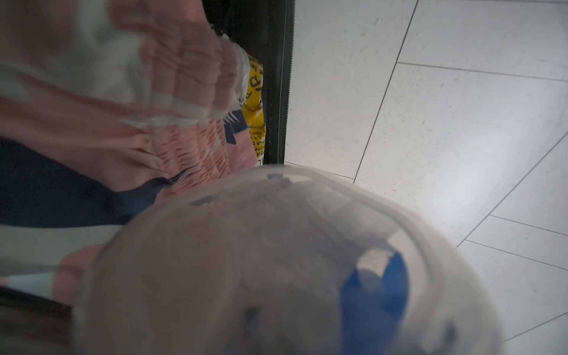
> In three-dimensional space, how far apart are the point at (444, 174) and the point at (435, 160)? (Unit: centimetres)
1.9
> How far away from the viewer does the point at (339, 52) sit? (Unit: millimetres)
180
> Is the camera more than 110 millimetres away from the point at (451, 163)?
yes
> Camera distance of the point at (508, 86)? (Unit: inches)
6.2
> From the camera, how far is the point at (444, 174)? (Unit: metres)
0.203
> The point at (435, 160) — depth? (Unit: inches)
7.8
